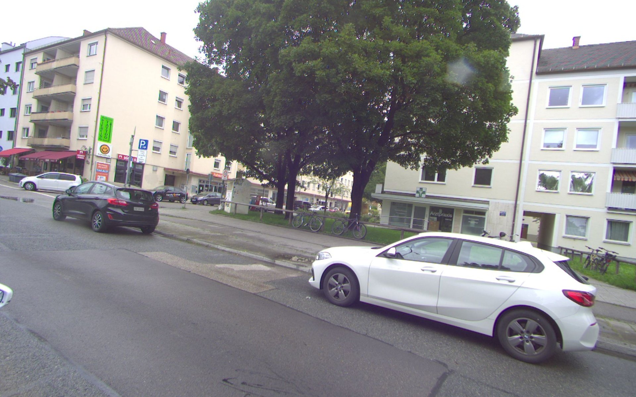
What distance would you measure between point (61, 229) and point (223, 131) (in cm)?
898

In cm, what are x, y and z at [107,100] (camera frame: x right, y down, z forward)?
(-2074, -1007, 3196)

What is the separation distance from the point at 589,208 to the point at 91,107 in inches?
1699

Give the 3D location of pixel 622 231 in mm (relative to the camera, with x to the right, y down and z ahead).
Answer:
(20075, 1544, 21643)

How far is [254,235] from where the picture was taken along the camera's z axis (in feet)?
40.5

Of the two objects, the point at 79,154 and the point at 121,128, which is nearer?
the point at 79,154

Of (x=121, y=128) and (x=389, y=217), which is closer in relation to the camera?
(x=389, y=217)

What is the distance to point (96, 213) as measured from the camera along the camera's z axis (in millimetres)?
9500

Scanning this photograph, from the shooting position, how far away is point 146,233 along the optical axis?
1067cm

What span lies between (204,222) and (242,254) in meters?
6.21

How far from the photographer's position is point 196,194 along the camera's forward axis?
132 ft

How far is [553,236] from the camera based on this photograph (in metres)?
23.4

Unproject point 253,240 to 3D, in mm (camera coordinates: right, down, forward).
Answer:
(-2311, 1109, 11455)

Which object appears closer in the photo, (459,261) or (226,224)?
(459,261)

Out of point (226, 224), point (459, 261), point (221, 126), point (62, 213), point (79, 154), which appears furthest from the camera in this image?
point (79, 154)

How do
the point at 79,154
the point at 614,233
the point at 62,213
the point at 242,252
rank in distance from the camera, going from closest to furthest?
the point at 242,252, the point at 62,213, the point at 614,233, the point at 79,154

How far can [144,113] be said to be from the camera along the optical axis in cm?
3530

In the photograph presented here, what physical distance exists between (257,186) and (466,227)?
32.5 m

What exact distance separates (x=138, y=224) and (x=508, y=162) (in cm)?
2494

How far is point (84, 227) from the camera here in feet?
33.0

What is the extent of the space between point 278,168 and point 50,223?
16.1m

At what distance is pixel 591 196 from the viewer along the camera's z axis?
2216 centimetres

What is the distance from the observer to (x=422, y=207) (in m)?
27.6
